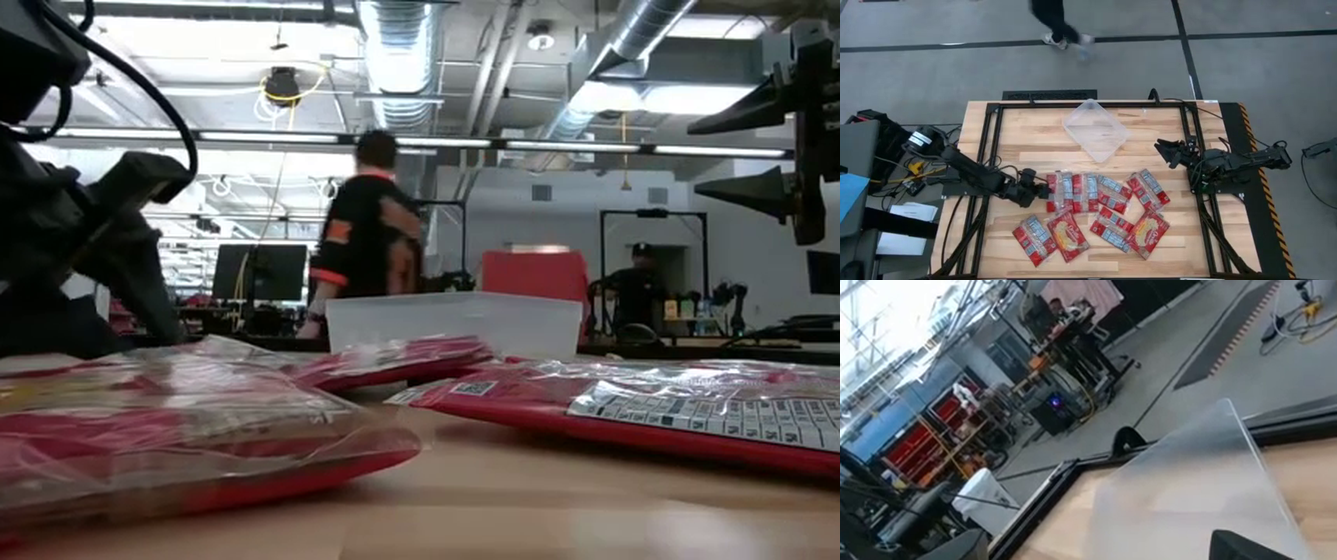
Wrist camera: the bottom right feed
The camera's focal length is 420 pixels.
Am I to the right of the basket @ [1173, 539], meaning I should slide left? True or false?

false

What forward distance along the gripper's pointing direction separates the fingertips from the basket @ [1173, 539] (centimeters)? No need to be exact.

approximately 29 cm

